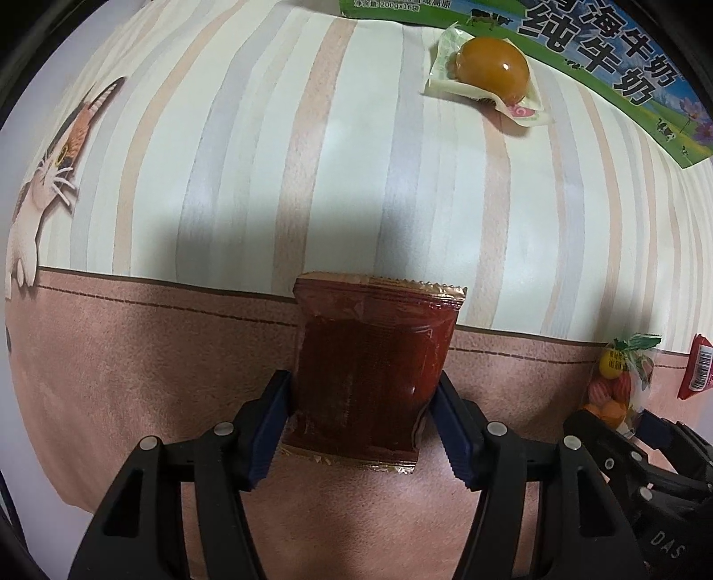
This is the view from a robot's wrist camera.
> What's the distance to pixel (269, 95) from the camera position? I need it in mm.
101 millimetres, roughly.
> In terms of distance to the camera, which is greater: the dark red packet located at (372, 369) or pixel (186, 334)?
Pixel (186, 334) is farther.
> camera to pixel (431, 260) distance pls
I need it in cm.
That's 10.8 centimetres.
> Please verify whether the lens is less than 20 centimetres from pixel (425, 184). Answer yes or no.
Yes.
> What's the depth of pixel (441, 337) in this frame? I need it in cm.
That's 8.5 centimetres.
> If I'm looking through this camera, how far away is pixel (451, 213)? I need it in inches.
Estimated at 4.2 inches.
